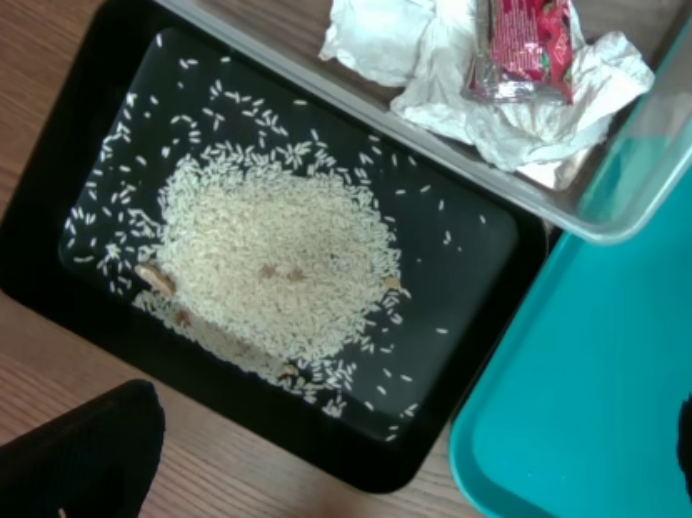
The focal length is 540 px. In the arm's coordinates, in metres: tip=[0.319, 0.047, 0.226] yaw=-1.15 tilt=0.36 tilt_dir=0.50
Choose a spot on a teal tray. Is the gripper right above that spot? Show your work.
Teal tray: at (616, 343)
Where the gripper would land: (435, 240)
Offset right in the picture ≈ 0.109 m
Offset up in the picture ≈ -0.061 m
Picture right, in the arm's axes = (cos(yaw), sin(yaw)) = (cos(-1.15), sin(-1.15)) = (0.408, -0.913)
Picture up, in the arm's axes = (-sin(yaw), cos(yaw)) = (0.913, 0.408)
Move = offset right × picture right + offset up × picture up = 0.109 × (0.408, -0.913) + (-0.061) × (0.913, 0.408) = (-0.011, -0.124) m
Goal = tip + move = (0.319, 0.047) + (-0.011, -0.124) = (0.308, -0.077) m
Distance to move = √((-0.011)² + (-0.124)²) = 0.124 m
Lined up (within 0.02 m)? 0.124 ≥ 0.02, so no
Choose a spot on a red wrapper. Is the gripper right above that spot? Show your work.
Red wrapper: at (519, 70)
Where the gripper would land: (435, 240)
Offset right in the picture ≈ 0.039 m
Offset up in the picture ≈ 0.090 m
Picture right, in the arm's axes = (cos(yaw), sin(yaw)) = (cos(-1.15), sin(-1.15)) = (0.408, -0.913)
Picture up, in the arm's axes = (-sin(yaw), cos(yaw)) = (0.913, 0.408)
Move = offset right × picture right + offset up × picture up = 0.039 × (0.408, -0.913) + 0.090 × (0.913, 0.408) = (0.098, 0.001) m
Goal = tip + move = (0.319, 0.047) + (0.098, 0.001) = (0.417, 0.048) m
Distance to move = √(0.098² + 0.001²) = 0.098 m
Lined up (within 0.02 m)? 0.098 ≥ 0.02, so no
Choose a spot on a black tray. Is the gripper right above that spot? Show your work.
Black tray: at (376, 462)
Where the gripper would land: (435, 240)
Offset right in the picture ≈ -0.035 m
Offset up in the picture ≈ -0.137 m
Picture right, in the arm's axes = (cos(yaw), sin(yaw)) = (cos(-1.15), sin(-1.15)) = (0.408, -0.913)
Picture up, in the arm's axes = (-sin(yaw), cos(yaw)) = (0.913, 0.408)
Move = offset right × picture right + offset up × picture up = -0.035 × (0.408, -0.913) + (-0.137) × (0.913, 0.408) = (-0.139, -0.024) m
Goal = tip + move = (0.319, 0.047) + (-0.139, -0.024) = (0.180, 0.023) m
Distance to move = √((-0.139)² + (-0.024)²) = 0.141 m
Lined up (within 0.02 m)? 0.141 ≥ 0.02, so no
